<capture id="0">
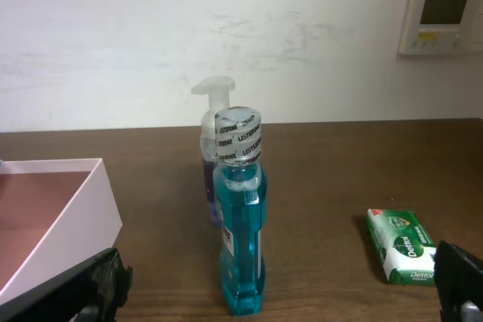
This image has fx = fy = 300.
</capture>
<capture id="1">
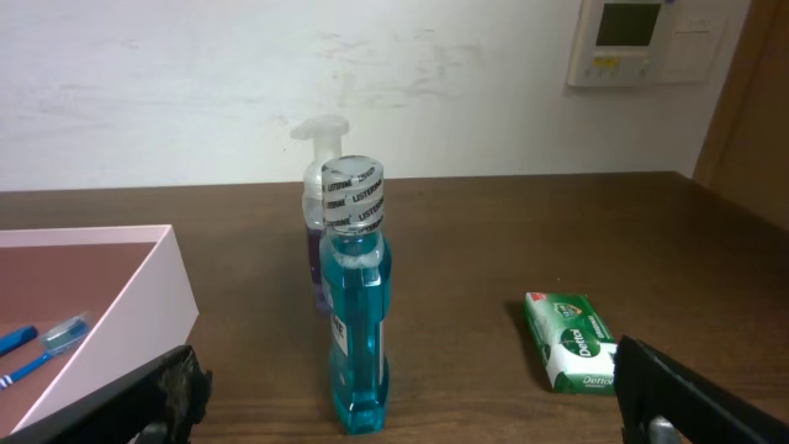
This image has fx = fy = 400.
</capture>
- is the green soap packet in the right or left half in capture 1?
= right
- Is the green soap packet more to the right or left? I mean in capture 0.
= right
